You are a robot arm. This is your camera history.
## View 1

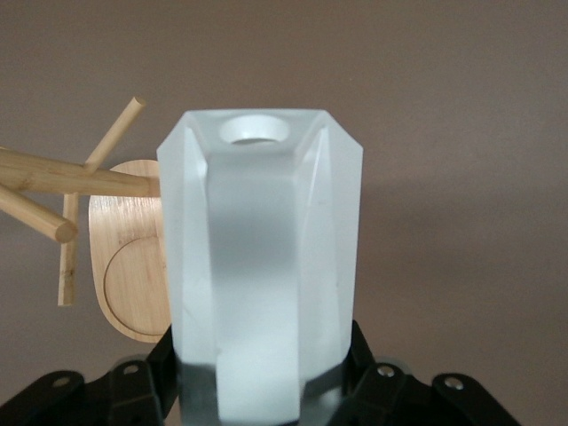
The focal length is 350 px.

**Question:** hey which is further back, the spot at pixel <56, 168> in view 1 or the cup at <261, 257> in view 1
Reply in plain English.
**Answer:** Measured from the camera, the farther of the spot at pixel <56, 168> in view 1 and the cup at <261, 257> in view 1 is the spot at pixel <56, 168> in view 1.

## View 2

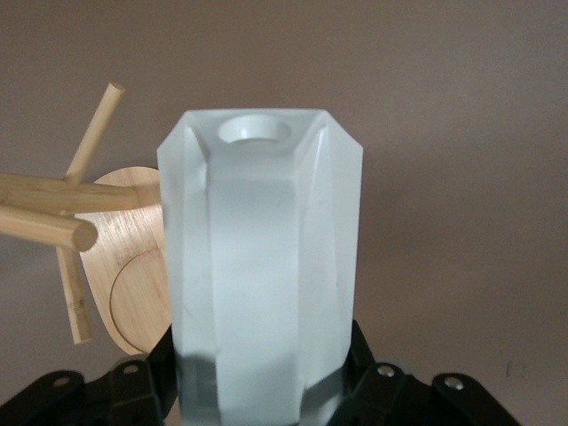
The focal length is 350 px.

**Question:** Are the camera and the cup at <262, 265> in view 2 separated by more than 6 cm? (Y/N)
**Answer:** Y

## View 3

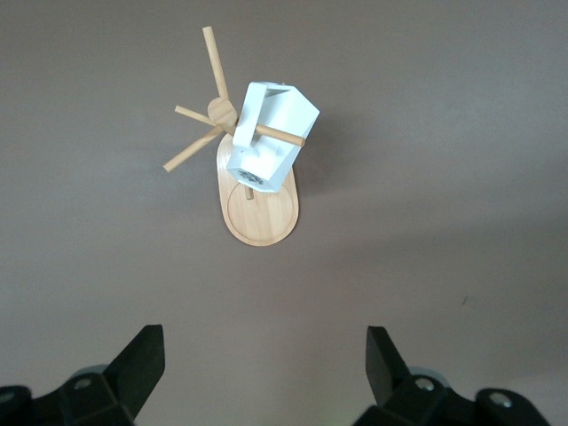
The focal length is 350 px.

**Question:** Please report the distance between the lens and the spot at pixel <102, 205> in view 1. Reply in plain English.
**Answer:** In camera coordinates, the spot at pixel <102, 205> in view 1 has a depth of 40.5 cm.

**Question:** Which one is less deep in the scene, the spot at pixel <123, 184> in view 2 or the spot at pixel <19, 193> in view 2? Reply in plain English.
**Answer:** Checking the spot at pixel <123, 184> in view 2 against the spot at pixel <19, 193> in view 2, the one with less depth is the spot at pixel <19, 193> in view 2.

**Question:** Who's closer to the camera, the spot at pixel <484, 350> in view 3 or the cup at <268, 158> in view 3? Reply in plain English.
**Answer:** Depth-wise, of the spot at pixel <484, 350> in view 3 and the cup at <268, 158> in view 3, the nearer is the cup at <268, 158> in view 3.

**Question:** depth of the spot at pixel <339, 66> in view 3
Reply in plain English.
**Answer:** The spot at pixel <339, 66> in view 3 appears at a camera distance of 60.4 cm.

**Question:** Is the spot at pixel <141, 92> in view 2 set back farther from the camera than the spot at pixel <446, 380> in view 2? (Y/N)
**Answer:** Y

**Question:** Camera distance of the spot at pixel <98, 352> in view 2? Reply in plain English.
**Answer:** The spot at pixel <98, 352> in view 2 sits 37.8 cm from the camera.

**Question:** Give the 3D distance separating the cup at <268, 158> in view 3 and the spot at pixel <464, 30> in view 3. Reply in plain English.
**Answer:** The segment joining the cup at <268, 158> in view 3 and the spot at pixel <464, 30> in view 3 has a length of 48.0 cm.

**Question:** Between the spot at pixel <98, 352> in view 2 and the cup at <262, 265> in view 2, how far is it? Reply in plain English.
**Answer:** Going straight from the cup at <262, 265> in view 2 to the spot at pixel <98, 352> in view 2 covers 37.8 cm.

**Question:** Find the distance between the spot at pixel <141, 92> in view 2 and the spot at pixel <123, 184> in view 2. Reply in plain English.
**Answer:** A string stretched from the spot at pixel <141, 92> in view 2 to the spot at pixel <123, 184> in view 2 would measure 10.2 cm.

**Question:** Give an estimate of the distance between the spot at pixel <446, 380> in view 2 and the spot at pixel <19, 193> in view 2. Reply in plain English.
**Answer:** The distance from the spot at pixel <446, 380> in view 2 to the spot at pixel <19, 193> in view 2 is 21.1 cm.

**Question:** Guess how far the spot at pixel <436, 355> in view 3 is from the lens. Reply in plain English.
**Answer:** The spot at pixel <436, 355> in view 3 appears at a camera distance of 66.2 cm.

